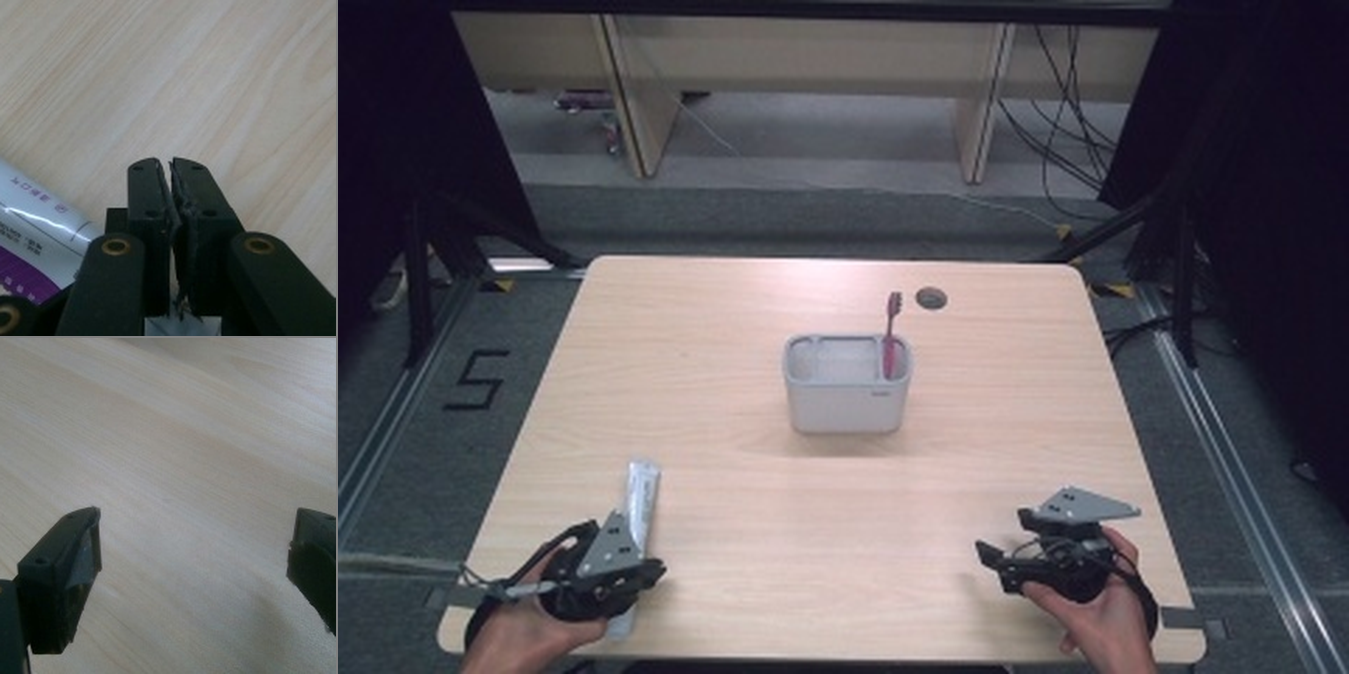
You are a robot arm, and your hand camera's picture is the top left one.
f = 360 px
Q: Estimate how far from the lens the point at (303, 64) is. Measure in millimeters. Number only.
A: 146
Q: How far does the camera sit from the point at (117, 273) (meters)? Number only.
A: 0.063
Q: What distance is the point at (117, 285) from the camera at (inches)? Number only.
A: 2.4
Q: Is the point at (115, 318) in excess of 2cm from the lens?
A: yes
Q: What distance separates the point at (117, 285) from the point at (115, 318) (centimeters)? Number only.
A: 0.8
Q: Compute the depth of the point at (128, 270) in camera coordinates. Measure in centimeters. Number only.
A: 6.4
